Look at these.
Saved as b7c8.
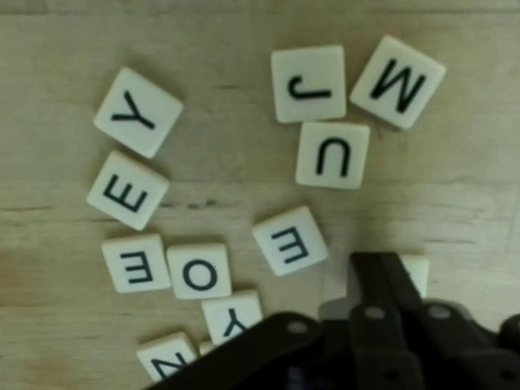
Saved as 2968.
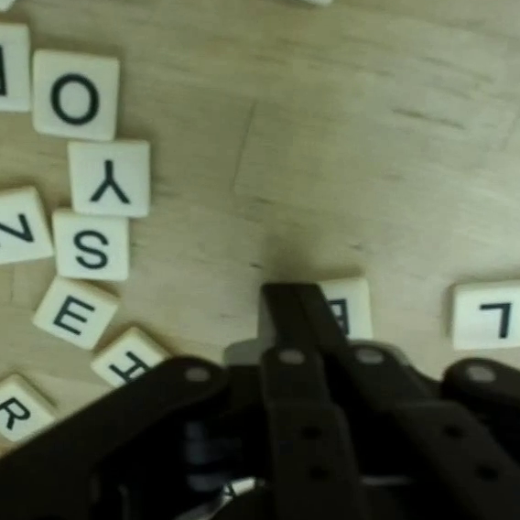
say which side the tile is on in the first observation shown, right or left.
right
